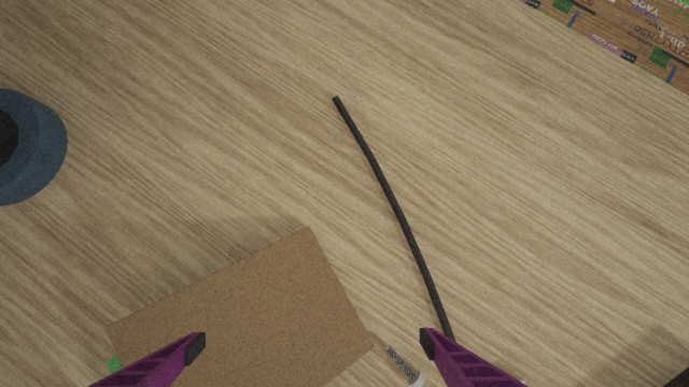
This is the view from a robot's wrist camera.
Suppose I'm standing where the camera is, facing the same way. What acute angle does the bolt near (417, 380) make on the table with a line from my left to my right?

About 47°.

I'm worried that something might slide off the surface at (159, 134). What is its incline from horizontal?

About 0°.

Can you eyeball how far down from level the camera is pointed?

About 78°.

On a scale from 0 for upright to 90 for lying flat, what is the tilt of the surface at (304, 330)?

About 71°.

